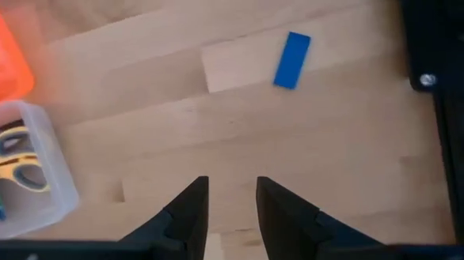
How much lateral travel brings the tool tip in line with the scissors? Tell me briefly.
It's 23.7 centimeters to the left.

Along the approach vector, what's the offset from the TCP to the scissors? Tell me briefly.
16.7 centimeters in the pointing direction.

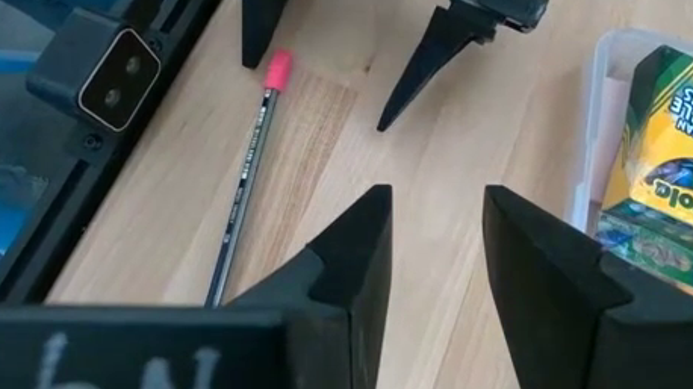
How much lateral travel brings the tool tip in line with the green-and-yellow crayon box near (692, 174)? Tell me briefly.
It's 14.0 centimeters to the right.

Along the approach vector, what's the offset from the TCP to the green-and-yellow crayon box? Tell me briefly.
12.5 centimeters in the pointing direction.

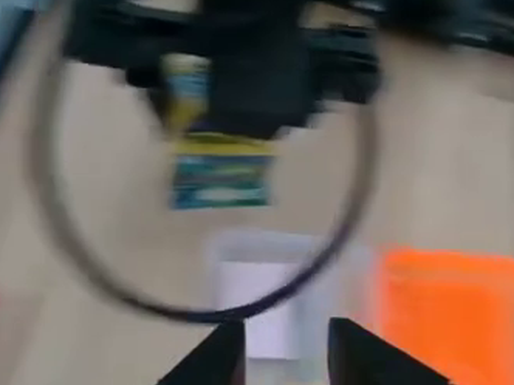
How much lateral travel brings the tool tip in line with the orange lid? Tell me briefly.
It's 18.0 centimeters to the right.

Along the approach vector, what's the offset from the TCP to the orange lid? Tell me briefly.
28.1 centimeters in the pointing direction.

